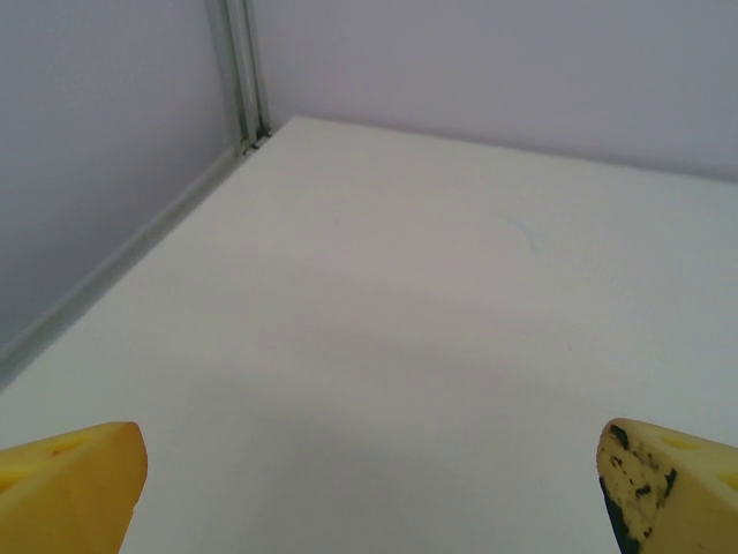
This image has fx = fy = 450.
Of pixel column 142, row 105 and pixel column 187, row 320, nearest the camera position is pixel column 187, row 320.
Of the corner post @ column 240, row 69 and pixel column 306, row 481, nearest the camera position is pixel column 306, row 481.
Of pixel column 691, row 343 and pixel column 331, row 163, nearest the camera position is pixel column 691, row 343.
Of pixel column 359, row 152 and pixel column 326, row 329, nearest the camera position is pixel column 326, row 329.
